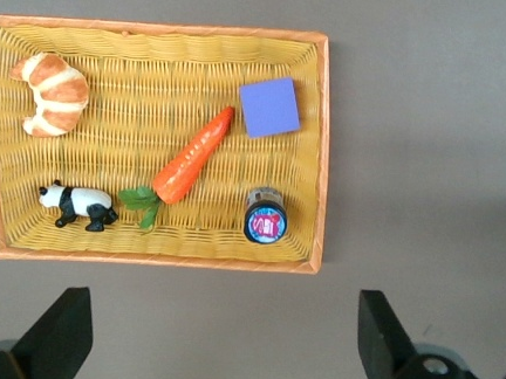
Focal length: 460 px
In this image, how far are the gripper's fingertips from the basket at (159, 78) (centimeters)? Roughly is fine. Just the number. 45
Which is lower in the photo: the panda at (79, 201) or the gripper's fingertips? the gripper's fingertips
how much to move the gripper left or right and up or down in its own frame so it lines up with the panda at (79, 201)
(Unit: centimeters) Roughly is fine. 20 to the left / 4 down
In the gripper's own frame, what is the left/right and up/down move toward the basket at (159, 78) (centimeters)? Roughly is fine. 11 to the left / 11 up
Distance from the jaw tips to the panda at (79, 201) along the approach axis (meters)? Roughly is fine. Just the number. 0.39
